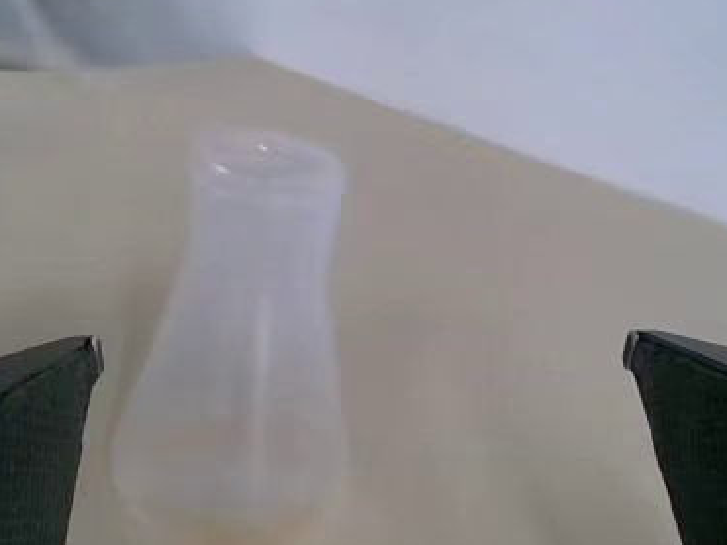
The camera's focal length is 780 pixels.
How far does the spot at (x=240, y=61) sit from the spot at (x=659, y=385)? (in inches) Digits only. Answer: 33.1
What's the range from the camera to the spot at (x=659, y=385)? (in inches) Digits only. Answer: 3.8
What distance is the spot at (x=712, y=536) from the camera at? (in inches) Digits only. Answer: 3.2
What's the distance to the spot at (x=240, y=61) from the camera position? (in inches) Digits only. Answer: 34.6
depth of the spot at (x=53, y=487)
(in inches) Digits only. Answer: 3.3
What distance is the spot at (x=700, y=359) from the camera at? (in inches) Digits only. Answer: 3.4
